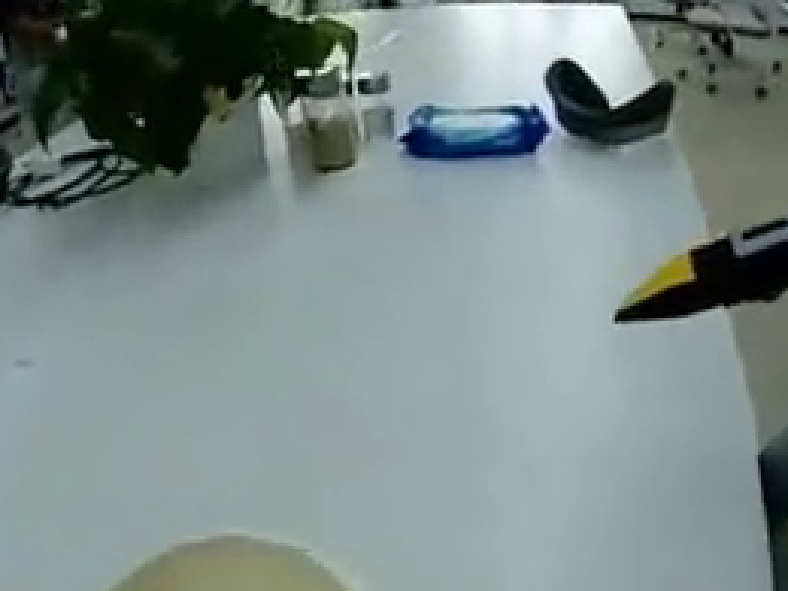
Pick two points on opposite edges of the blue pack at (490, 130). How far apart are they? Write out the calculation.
True span ≈ 17.0 cm
Opposite edges: (407, 130), (547, 130)
Span in pixels = 547 - 407 = 140 px
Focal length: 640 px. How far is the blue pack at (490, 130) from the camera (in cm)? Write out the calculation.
Depth = focal length · true span / span in pixels = 640 · 17.0 / 140 = 77.7 cm
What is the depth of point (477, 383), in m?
0.431
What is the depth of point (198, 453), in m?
0.413
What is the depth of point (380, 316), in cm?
50.6
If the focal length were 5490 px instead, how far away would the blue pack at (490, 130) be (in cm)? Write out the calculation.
Depth = focal length · true span / span in pixels = 5490 · 17.0 / 140 = 666.6 cm
